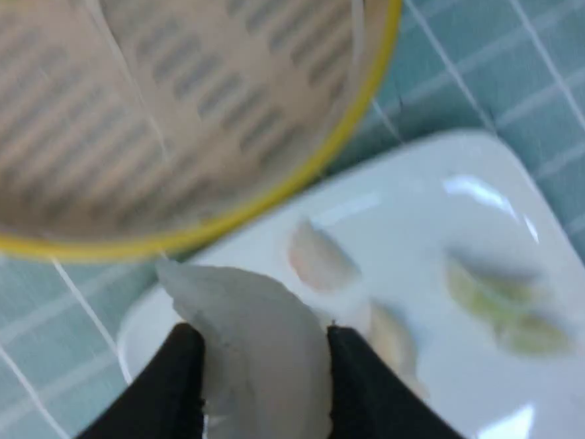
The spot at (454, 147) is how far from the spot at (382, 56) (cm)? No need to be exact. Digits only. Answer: 8
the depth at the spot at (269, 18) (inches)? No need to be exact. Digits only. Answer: 11
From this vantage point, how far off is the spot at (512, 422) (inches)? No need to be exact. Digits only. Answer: 13
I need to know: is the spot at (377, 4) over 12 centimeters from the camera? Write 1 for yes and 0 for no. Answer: 1
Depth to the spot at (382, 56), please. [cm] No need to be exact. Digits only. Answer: 25
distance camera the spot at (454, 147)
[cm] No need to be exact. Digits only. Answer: 31
